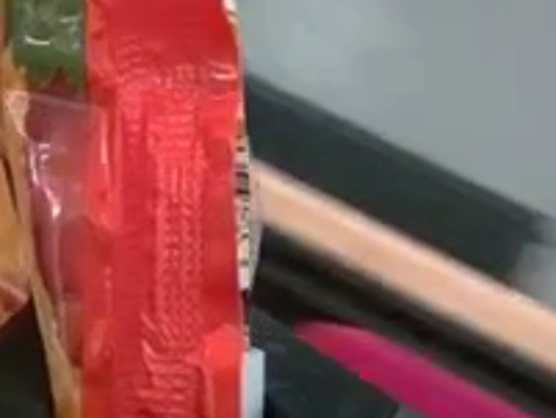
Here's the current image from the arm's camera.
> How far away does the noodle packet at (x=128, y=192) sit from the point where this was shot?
7.0 centimeters
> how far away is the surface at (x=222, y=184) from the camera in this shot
7.0 centimeters
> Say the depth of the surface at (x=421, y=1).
130.1 centimeters
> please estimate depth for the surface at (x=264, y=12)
126.1 centimeters
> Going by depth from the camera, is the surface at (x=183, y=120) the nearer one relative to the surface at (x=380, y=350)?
Yes
